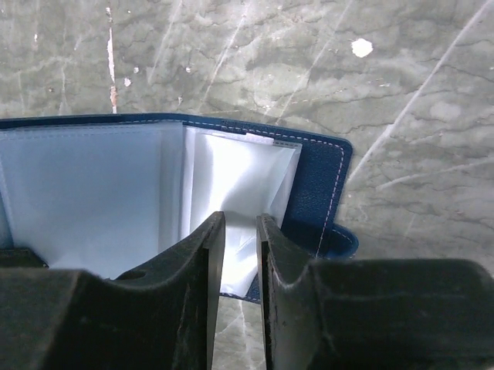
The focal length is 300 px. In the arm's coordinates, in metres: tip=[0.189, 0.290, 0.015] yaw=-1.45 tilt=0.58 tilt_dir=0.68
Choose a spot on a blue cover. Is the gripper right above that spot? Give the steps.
Blue cover: at (309, 225)
Where the gripper would land: (247, 215)
Error right in the picture ≈ 0.030 m
Error up in the picture ≈ -0.003 m
Picture right, in the arm's axes = (cos(yaw), sin(yaw)) = (cos(-1.45), sin(-1.45)) = (0.121, -0.993)
Picture up, in the arm's axes = (-sin(yaw), cos(yaw)) = (0.993, 0.121)
Move = error right × picture right + error up × picture up = 0.030 × (0.121, -0.993) + (-0.003) × (0.993, 0.121) = (0.001, -0.030) m
Target = tip + move = (0.189, 0.290) + (0.001, -0.030) = (0.190, 0.260) m
Length of the move = √(0.001² + (-0.030)²) = 0.030 m
Lined up (within 0.02 m)? 0.030 ≥ 0.02, so no
